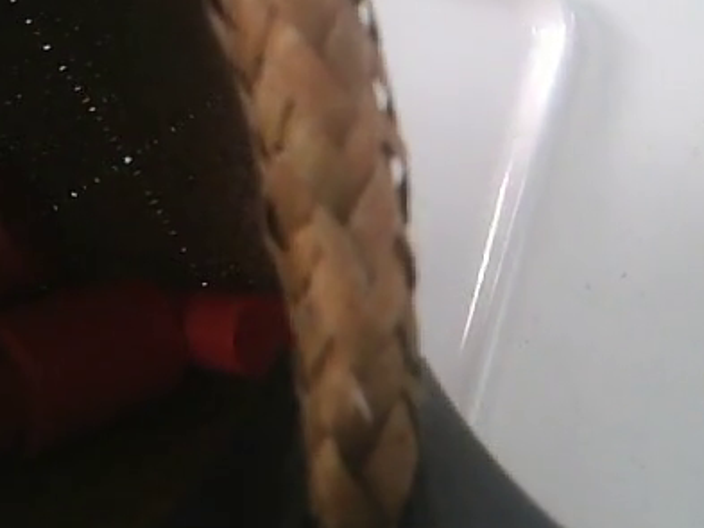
- Work out how far pixel (554, 391) is from the camera's viewpoint.
- 38.9 centimeters.
- Looking at this photo, what's the depth of pixel (690, 126)?
- 39.4 centimeters.
- Find the depth of pixel (647, 376).
- 38.5 centimeters.
- Checking: how far is pixel (437, 102) from pixel (545, 328)?
- 11.4 centimeters.
